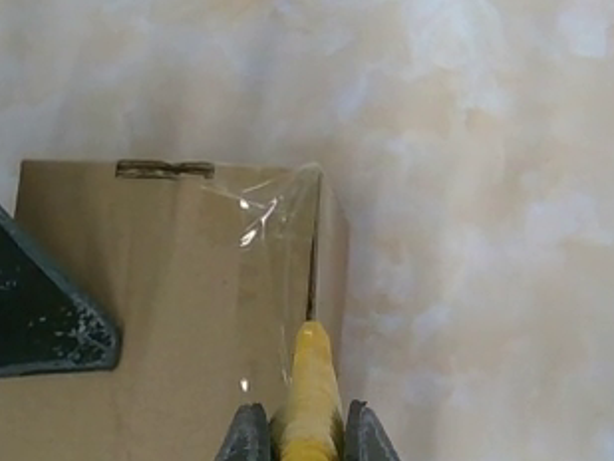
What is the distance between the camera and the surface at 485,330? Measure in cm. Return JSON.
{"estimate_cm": 24.8}
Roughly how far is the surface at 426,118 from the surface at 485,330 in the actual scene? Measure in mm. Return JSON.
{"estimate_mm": 76}
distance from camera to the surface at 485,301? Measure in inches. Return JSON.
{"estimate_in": 9.9}
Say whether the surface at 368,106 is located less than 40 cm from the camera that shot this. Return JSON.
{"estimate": true}
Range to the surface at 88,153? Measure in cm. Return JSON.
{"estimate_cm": 29.3}
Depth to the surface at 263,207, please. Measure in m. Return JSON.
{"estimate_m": 0.220}
